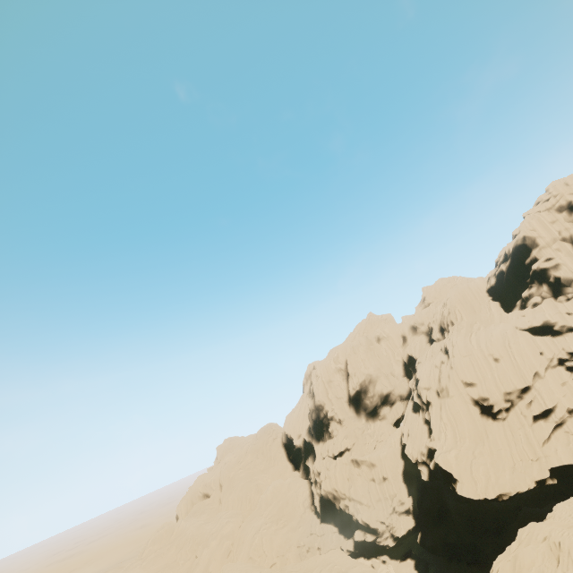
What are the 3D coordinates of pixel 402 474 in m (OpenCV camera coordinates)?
(22.33, 36.13, 55.19)

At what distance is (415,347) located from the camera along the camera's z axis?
229 ft

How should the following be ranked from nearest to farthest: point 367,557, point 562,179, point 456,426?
point 456,426 < point 562,179 < point 367,557

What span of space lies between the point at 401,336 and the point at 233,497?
205ft

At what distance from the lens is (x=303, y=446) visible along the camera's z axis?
258 feet

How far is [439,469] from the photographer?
43656 millimetres

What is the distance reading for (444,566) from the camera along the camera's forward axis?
47594 millimetres

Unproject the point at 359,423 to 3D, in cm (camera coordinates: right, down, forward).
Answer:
(1729, 3235, 6788)

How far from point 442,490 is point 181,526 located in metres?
61.3

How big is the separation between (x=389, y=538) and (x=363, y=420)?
21325 millimetres

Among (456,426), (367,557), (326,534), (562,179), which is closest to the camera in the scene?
(456,426)

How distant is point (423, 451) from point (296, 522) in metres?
37.5

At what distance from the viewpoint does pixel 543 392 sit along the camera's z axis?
139 feet

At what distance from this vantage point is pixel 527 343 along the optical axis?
149 feet

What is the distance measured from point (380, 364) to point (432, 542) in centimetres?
3247

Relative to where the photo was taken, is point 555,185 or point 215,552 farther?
point 215,552

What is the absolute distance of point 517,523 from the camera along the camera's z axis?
145 ft

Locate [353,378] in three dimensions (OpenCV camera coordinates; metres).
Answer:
(15.61, 21.48, 67.06)

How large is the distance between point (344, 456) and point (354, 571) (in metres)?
22.0

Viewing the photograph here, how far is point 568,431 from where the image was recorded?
41.2 m

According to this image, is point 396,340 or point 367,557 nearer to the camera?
point 367,557

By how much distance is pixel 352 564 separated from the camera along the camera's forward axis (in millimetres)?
42344

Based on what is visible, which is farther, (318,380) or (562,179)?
(318,380)
